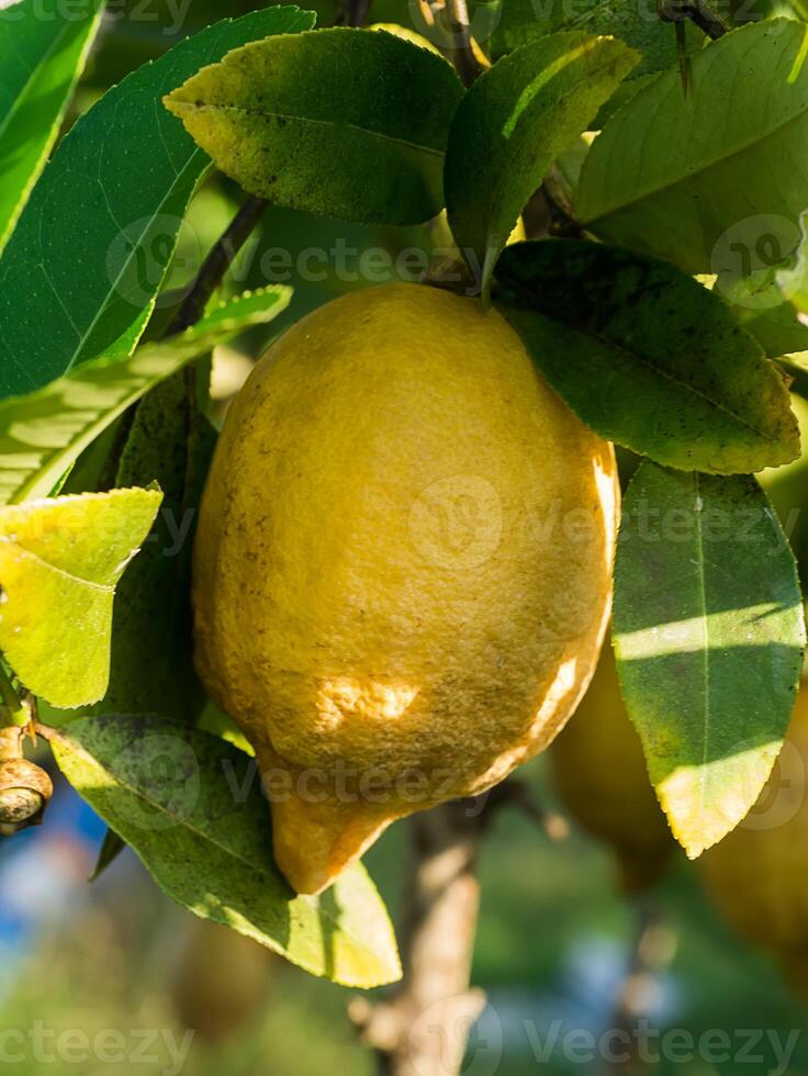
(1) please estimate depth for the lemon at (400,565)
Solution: Somewhere near 12.3 inches.
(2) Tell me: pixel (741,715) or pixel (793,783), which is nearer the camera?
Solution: It looks like pixel (741,715) is nearer.
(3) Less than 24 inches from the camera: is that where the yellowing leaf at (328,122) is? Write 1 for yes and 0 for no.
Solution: 1
